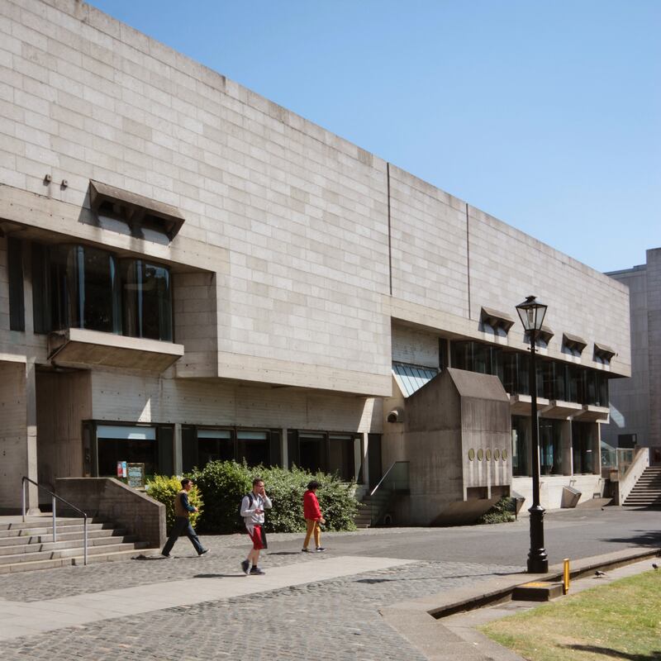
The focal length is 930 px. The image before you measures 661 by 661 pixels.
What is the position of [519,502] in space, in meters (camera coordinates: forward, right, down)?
(43.12, 8.79, 8.02)

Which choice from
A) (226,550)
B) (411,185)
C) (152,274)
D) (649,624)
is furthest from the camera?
(411,185)

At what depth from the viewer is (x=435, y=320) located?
4031 cm

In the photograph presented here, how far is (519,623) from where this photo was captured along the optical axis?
1209 cm

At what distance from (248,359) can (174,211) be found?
5.22 meters

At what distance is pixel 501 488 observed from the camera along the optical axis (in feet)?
113

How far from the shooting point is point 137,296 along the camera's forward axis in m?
25.6

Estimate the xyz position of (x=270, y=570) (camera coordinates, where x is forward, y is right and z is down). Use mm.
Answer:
(17391, -1125, 4509)

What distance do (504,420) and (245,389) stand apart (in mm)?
10671

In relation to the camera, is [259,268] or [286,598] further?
[259,268]

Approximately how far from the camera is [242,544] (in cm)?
2241

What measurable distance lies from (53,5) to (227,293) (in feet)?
30.7

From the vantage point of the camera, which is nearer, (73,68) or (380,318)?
(73,68)

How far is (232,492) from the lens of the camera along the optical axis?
2567 centimetres

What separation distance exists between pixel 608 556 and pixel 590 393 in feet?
130

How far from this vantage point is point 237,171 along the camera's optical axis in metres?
29.1

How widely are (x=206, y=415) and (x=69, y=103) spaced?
34.1 feet

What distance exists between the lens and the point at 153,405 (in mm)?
26969

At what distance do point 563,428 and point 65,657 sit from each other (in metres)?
49.2

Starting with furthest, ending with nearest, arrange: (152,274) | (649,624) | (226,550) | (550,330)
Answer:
(550,330) > (152,274) > (226,550) > (649,624)

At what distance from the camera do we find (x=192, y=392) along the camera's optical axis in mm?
28500

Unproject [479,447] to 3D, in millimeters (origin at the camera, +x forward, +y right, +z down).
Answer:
(33500, 5396, 4230)

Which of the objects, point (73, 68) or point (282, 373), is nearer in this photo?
point (73, 68)
